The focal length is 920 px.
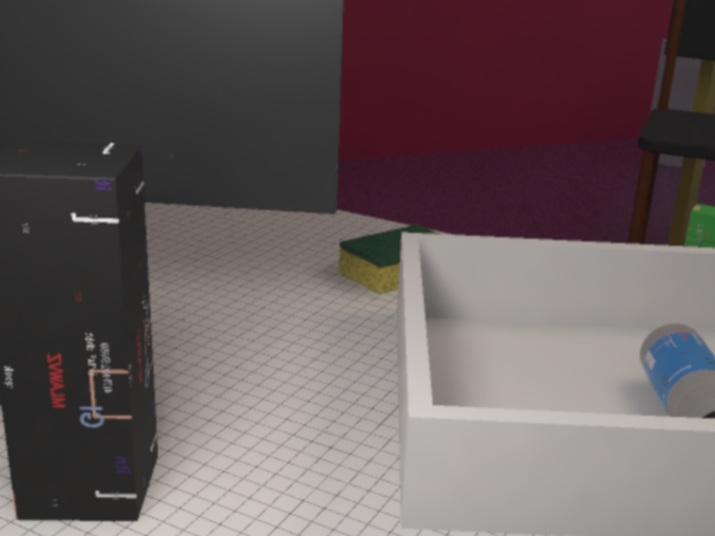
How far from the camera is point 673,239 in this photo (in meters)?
2.736

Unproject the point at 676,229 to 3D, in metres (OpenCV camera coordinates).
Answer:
(0.954, -0.115, 2.722)

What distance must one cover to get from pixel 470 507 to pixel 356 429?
0.126m

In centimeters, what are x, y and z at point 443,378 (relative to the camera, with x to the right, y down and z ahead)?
(6.5, 8.4, 69.1)

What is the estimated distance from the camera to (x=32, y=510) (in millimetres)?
520

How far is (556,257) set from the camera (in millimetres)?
768

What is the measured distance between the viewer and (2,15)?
0.617m

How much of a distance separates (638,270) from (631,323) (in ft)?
0.165

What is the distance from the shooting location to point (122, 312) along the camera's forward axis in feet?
1.560

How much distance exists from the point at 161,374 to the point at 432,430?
263 mm

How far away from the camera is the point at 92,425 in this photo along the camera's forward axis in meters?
0.500

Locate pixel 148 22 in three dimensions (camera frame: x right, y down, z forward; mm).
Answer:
(-138, -162, 612)

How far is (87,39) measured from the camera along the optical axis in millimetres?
619

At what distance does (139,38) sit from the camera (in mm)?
616

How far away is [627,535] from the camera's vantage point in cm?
52.5
